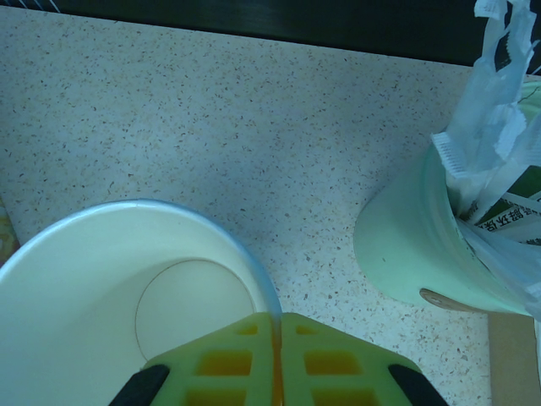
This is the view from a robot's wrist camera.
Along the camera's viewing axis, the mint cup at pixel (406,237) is 7.1 in out.
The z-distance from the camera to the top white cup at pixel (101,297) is 5.0 in.
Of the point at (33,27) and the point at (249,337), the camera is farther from the point at (33,27).
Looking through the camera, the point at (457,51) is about 12.7 in away.
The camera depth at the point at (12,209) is 11.7 in.
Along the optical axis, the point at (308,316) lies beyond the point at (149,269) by 5.2 in.
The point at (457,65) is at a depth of 13.2 in.
